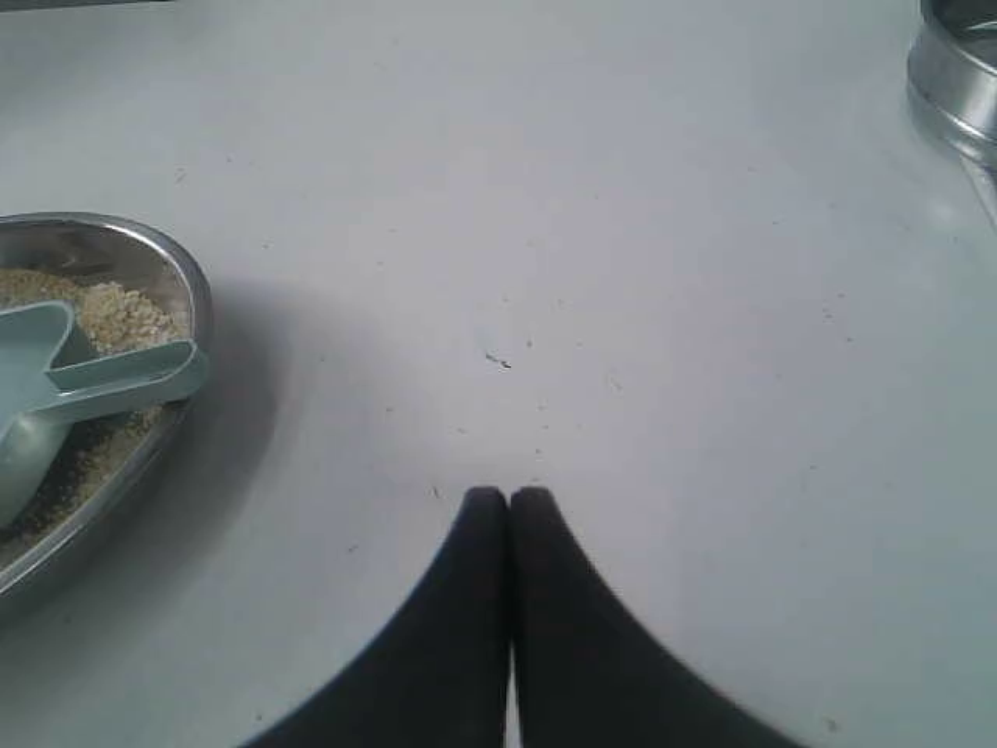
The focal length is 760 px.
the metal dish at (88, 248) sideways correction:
7.5 in left.
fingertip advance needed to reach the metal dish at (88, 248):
9.8 in.
